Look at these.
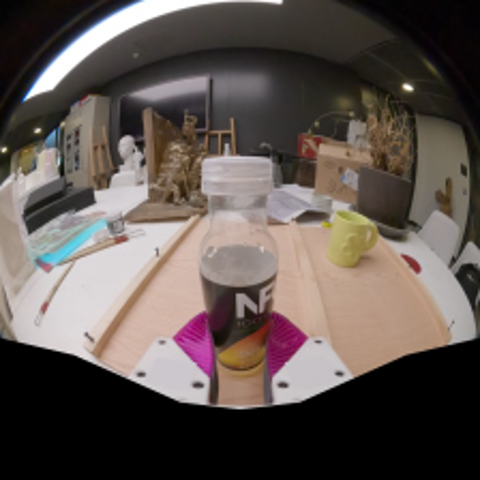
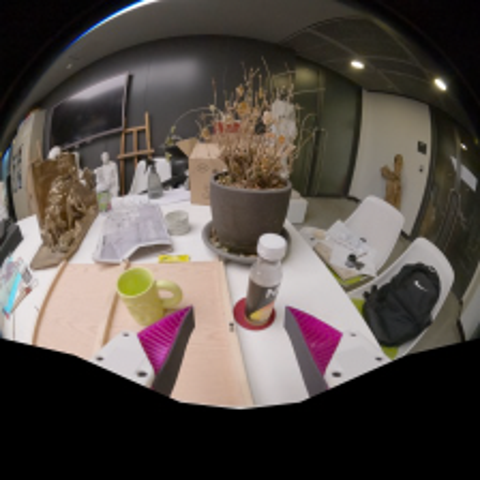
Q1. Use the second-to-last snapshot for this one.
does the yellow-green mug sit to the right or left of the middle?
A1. right

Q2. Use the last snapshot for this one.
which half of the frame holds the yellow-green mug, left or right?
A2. left

